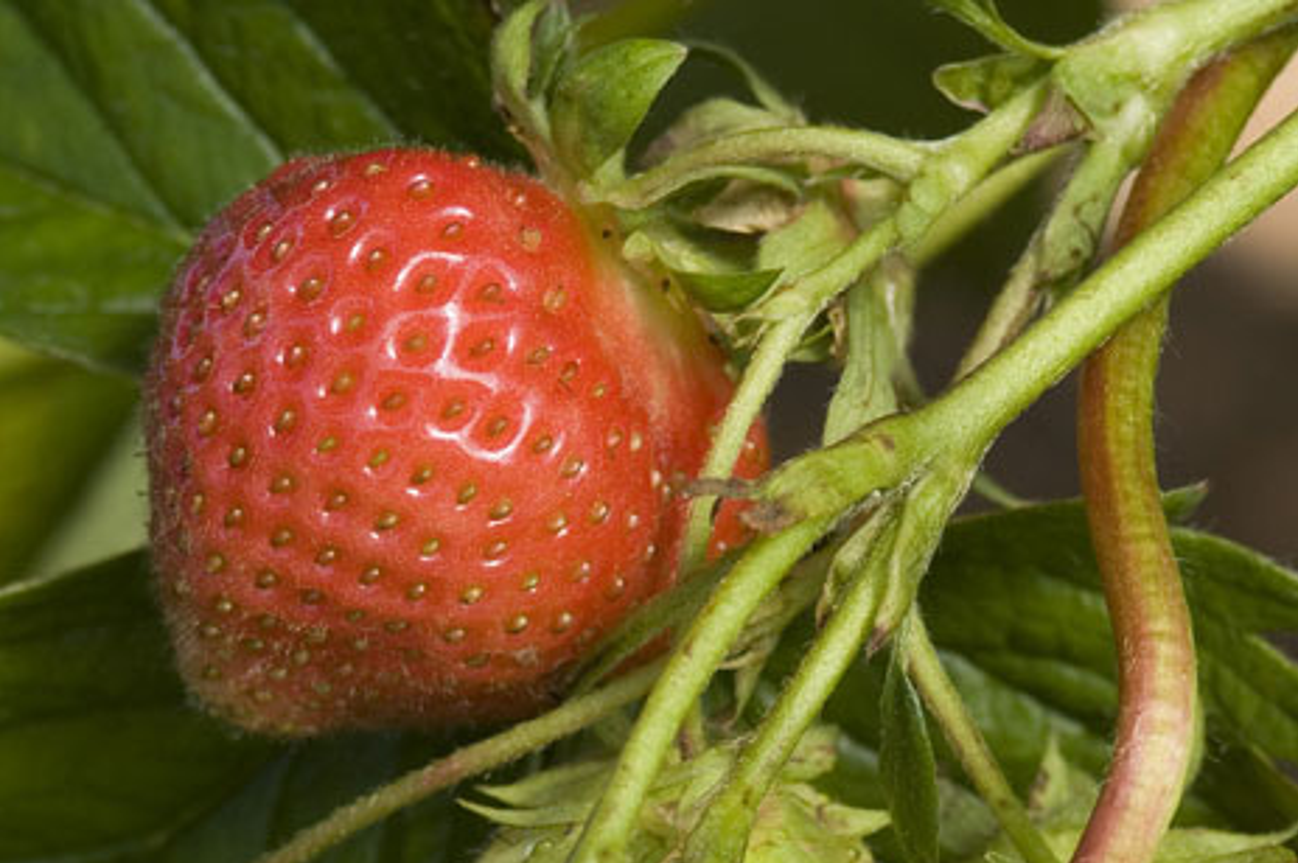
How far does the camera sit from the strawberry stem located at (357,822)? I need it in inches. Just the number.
7.2
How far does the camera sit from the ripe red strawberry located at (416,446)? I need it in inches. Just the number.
7.4
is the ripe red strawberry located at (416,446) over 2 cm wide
yep
